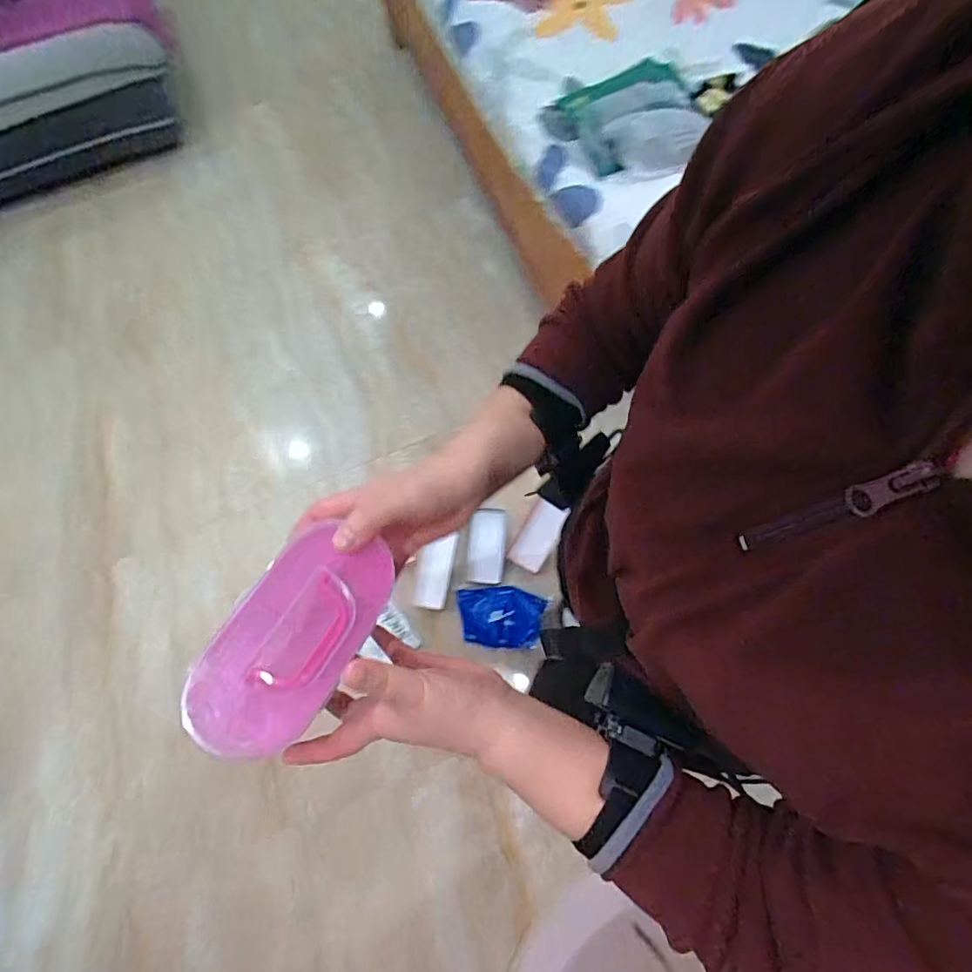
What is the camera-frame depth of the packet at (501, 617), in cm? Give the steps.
Opposite edges: (456, 606), (548, 606)
Actual size across the view ≈ 22.8 cm
Apparent size = 548 − 456 = 92 px
Focal length ≈ 520 px
Distance from the camera = focal length × actual size ÷ apparent size = 520 × 22.8 ÷ 92 = 128.9 cm
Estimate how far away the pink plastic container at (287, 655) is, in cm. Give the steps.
Opposite edges: (380, 540), (220, 756)
Actual size across the view ≈ 16.5 cm
Apparent size = √((380 − 220)² + (756 − 540)²) = 269 px
Distance from the camera = focal length × actual size ÷ apparent size = 520 × 16.5 ÷ 269 = 31.9 cm
